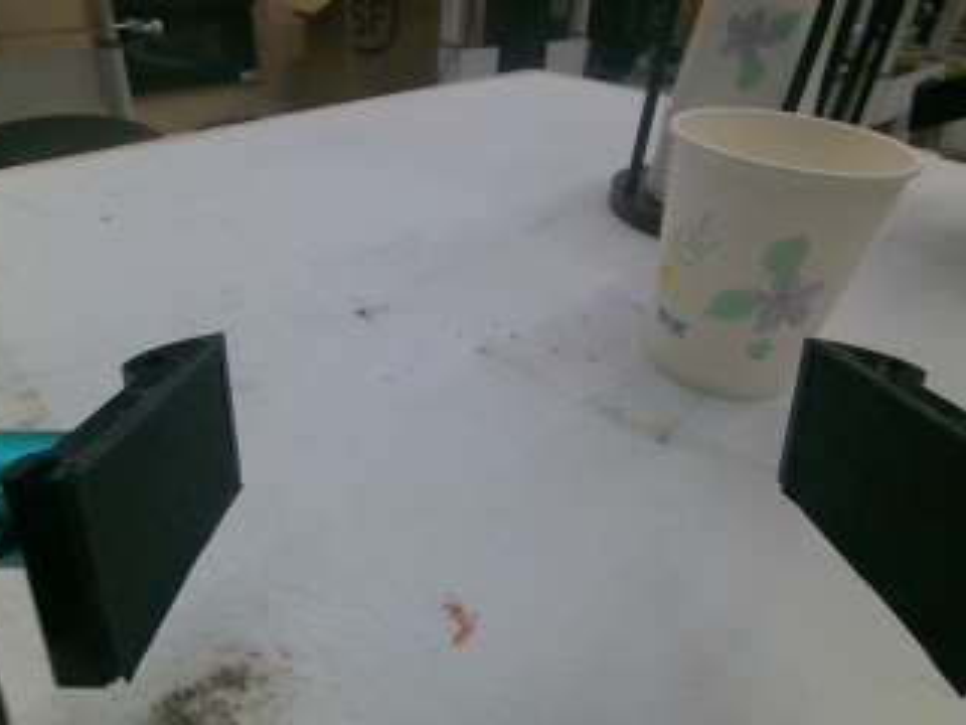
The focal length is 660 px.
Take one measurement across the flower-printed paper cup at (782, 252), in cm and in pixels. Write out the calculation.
Real span ≈ 9.9 cm
Opposite edges: (765, 397), (800, 115)
Span in pixels = √((800 - 765)² + (397 - 115)²) = 284 px
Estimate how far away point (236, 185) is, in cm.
36.1
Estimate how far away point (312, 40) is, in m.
2.552
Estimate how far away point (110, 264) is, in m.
0.277
